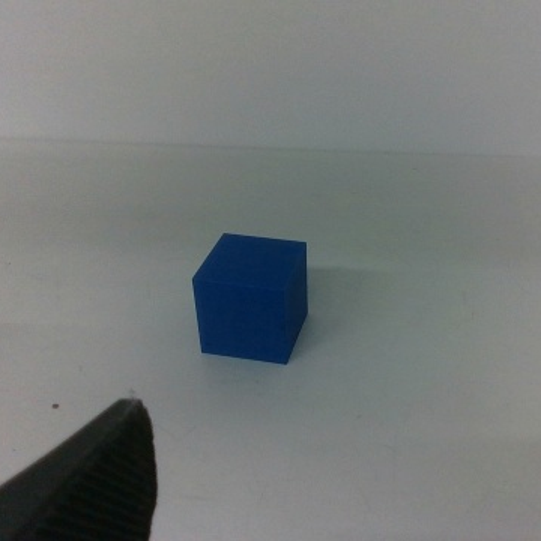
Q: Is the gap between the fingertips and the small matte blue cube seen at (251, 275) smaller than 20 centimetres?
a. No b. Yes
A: a. No
